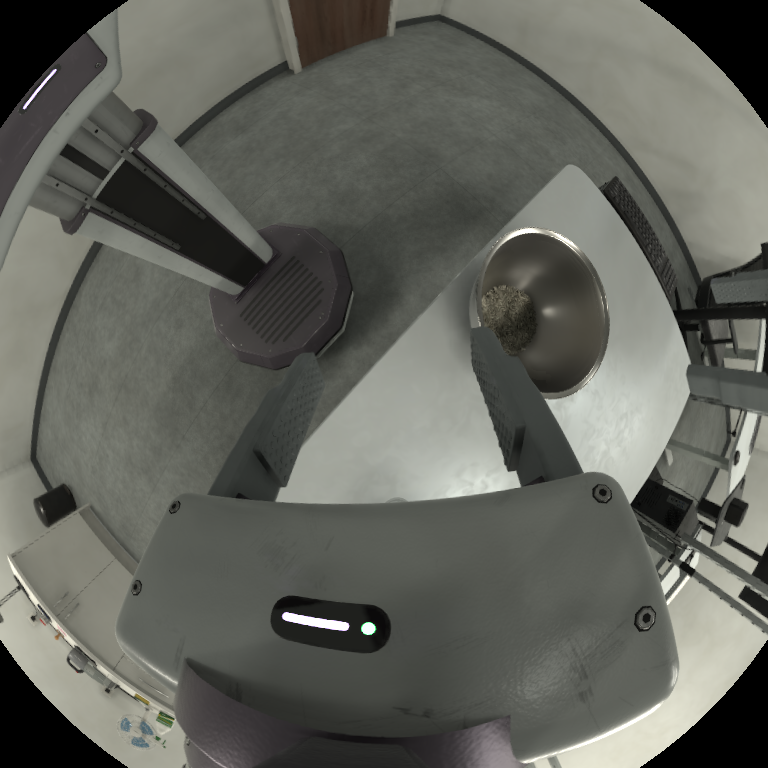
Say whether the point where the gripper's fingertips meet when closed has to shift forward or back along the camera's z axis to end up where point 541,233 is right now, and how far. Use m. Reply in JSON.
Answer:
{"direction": "forward", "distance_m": 0.109}

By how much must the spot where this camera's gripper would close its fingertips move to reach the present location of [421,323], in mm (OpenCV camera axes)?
(47, -68, 232)

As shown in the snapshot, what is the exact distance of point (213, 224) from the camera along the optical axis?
45.4cm

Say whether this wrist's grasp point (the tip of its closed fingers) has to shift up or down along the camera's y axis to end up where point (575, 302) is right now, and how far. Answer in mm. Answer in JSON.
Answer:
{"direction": "up", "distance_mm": 99}

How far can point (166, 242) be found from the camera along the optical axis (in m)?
0.370

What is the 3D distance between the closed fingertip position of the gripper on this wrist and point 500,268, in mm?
284

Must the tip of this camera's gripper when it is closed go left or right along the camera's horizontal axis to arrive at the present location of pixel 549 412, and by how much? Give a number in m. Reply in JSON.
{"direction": "right", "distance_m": 0.044}

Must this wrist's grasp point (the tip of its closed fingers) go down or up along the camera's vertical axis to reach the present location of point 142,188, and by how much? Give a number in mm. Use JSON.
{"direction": "up", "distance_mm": 285}

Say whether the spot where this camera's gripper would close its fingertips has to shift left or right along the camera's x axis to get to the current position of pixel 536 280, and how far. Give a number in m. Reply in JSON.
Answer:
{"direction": "right", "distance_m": 0.218}

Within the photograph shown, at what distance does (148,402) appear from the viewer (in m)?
1.068

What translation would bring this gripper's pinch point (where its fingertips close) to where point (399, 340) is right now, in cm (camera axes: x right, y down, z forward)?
(1.6, -4.4, 23.3)

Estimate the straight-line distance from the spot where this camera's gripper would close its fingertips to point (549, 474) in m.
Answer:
0.103

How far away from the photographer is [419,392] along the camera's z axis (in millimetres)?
388

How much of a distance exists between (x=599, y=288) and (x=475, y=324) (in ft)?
0.608

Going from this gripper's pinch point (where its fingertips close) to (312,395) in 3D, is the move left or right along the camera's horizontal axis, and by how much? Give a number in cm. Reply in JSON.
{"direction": "left", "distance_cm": 4.0}

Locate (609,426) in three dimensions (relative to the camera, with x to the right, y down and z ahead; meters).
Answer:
(0.452, 0.085, 0.424)

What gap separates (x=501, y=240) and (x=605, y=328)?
180 mm

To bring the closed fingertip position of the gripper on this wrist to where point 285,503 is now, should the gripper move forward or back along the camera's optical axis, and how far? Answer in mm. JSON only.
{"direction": "back", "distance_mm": 92}

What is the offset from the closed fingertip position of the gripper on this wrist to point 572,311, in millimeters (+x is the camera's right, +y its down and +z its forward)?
(264, -88, 179)

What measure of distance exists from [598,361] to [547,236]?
16.6 centimetres
